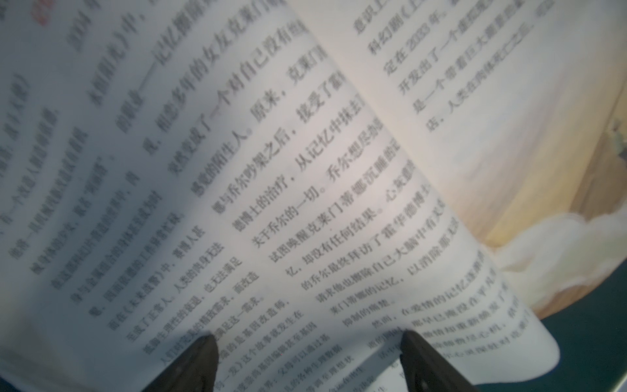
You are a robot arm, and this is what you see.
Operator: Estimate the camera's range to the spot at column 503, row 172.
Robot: Roughly 8.7cm
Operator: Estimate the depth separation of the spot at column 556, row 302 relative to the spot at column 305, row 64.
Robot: Roughly 4.4cm
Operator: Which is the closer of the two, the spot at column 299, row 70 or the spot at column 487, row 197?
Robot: The spot at column 299, row 70
